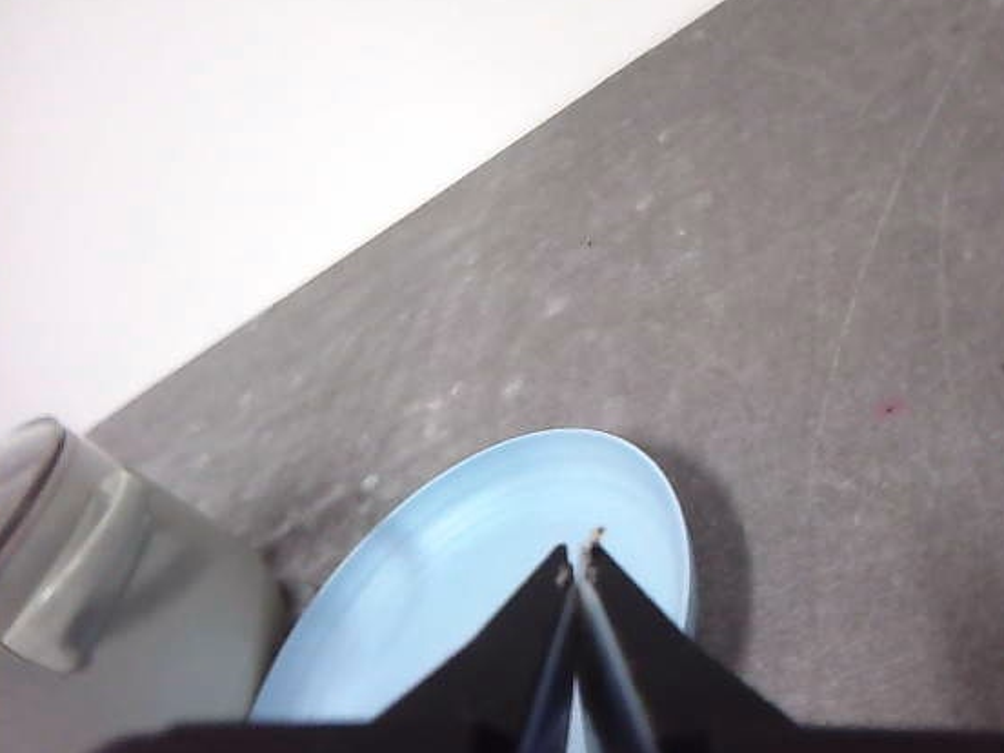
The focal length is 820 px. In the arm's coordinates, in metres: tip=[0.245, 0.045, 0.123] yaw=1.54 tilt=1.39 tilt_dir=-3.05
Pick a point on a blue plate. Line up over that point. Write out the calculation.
Blue plate: at (455, 590)
Where the gripper would land: below the image
Gap right in the image ≈ -0.132 m
Gap up in the image ≈ 0.147 m
Image right, in the arm's axes = (cos(yaw), sin(yaw)) = (cos(1.54), sin(1.54)) = (0.031, 1.000)
Image up, in the arm's axes = (-sin(yaw), cos(yaw)) = (-1.000, 0.031)
Move = gap right × image right + gap up × image up = -0.132 × (0.031, 1.000) + 0.147 × (-1.000, 0.031) = (-0.151, -0.127) m
Target = tip + move = (0.245, 0.045) + (-0.151, -0.127) = (0.094, -0.082) m
Length of the move = √((-0.151)² + (-0.127)²) = 0.197 m
Lined up before the move (within 0.02 m)? 0.197 ≥ 0.02, so no
